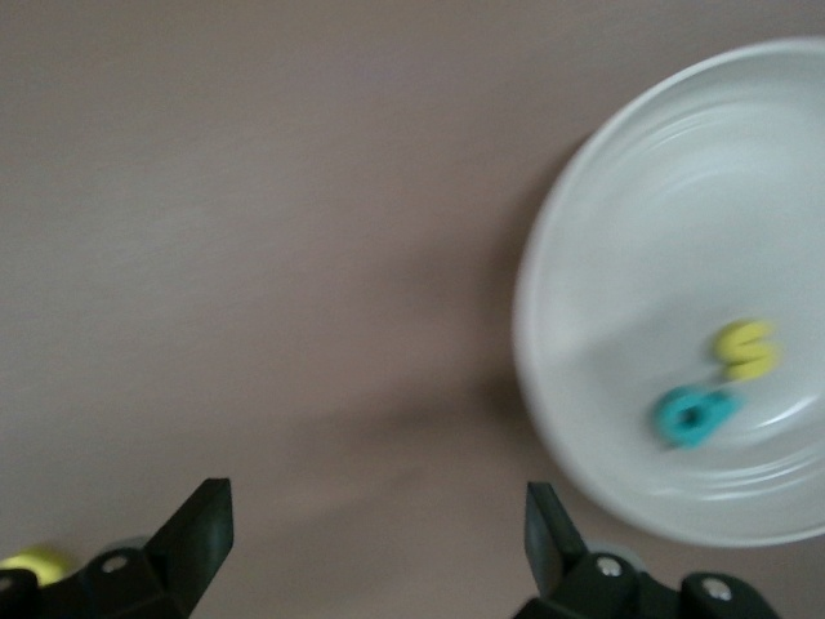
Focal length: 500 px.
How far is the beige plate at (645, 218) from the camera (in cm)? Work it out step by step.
Physical size ~ 18.8 cm
Edge pixels: (669, 79), (669, 537)
Apparent size = 537 - 79 = 458 px
Distance = focal length * physical size / apparent size = 500 * 18.8 / 458 = 20.5 cm
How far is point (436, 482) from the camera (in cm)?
23.1
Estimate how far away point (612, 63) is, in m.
0.20
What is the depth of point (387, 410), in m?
0.23
